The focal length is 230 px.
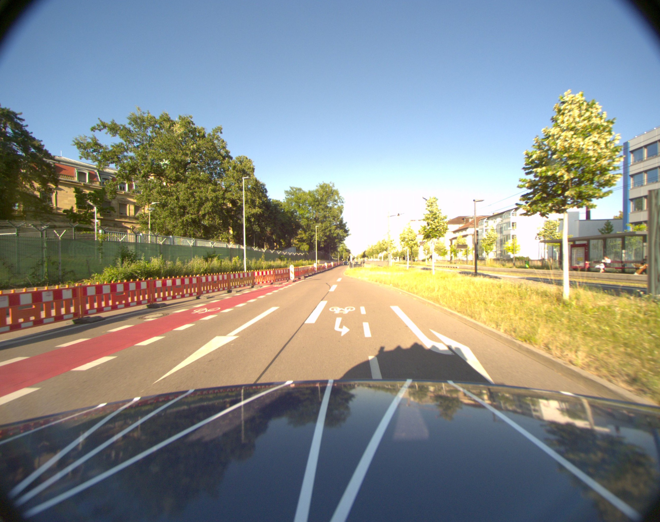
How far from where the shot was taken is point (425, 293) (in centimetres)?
946

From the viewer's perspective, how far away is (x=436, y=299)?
28.0ft

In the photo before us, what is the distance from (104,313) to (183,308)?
2.29m

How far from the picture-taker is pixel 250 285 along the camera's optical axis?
1485 cm

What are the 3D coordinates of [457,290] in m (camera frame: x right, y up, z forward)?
(5.42, -1.16, 9.97)

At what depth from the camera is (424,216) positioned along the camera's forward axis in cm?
1634

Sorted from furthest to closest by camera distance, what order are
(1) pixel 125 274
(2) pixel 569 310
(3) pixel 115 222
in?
(3) pixel 115 222 → (1) pixel 125 274 → (2) pixel 569 310

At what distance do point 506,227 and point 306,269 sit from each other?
56.4 metres

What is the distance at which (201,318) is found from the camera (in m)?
7.25

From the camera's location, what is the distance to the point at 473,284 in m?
10.9

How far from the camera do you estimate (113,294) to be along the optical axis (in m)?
7.61

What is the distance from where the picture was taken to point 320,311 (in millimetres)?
7594

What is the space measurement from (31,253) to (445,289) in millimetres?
17136

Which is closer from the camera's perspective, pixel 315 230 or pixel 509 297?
pixel 509 297

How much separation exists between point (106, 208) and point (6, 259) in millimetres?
41176

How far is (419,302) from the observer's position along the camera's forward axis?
324 inches

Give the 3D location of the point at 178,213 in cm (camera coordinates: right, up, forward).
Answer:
(-1782, 583, 2698)

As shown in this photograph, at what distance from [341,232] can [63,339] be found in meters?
60.3

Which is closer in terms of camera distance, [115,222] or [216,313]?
[216,313]

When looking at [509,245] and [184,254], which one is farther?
[509,245]

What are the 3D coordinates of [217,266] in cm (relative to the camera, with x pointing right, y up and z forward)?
(-844, -21, 1712)

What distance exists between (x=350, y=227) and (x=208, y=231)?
43336 mm

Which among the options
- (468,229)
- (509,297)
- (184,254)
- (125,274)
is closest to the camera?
(509,297)
